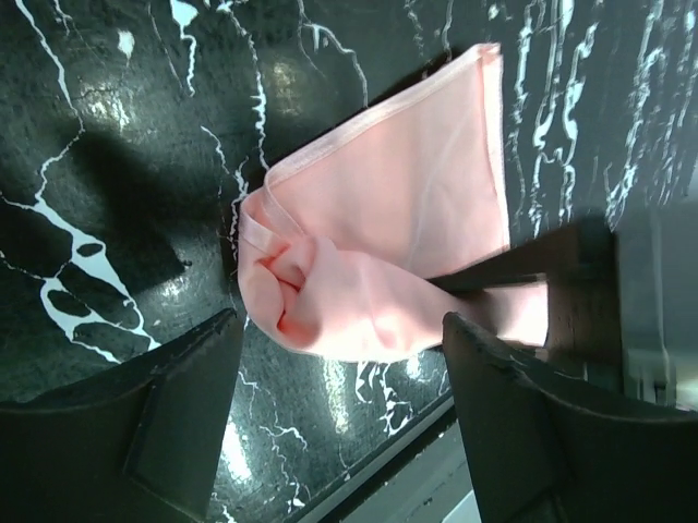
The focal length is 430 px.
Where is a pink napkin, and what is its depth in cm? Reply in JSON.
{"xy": [390, 202], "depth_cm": 22.3}
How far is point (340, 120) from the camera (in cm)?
18.7
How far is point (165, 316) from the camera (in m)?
0.16
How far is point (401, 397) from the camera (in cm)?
29.4
